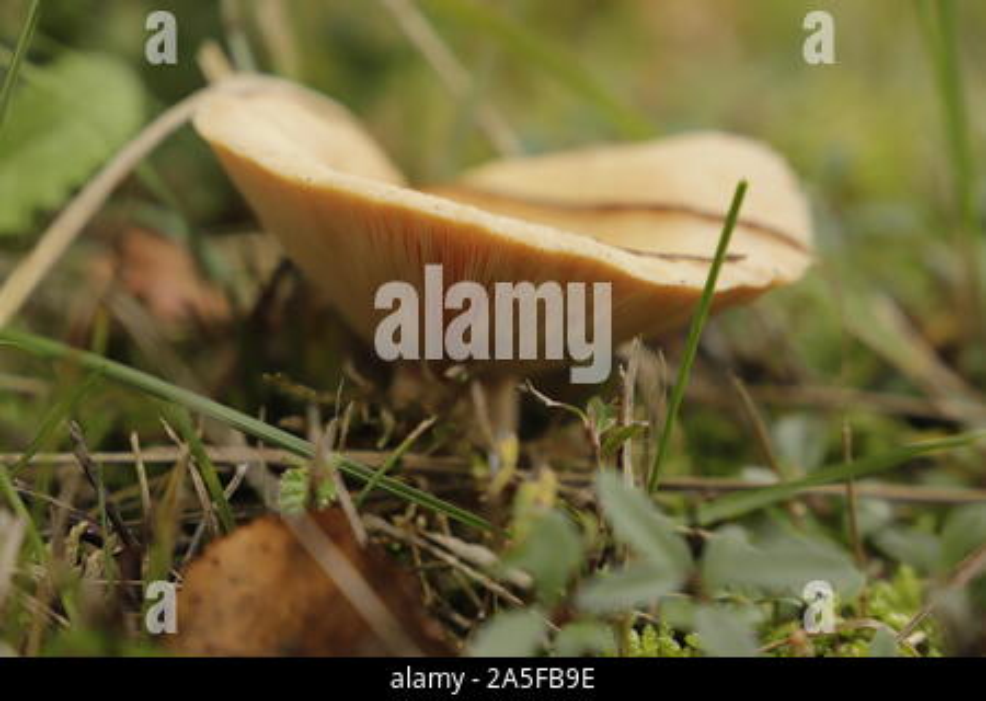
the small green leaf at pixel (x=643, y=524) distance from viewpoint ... 6.1 inches
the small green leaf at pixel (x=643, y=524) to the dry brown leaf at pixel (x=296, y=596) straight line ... 1.6 inches
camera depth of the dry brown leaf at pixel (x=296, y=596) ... 6.5 inches
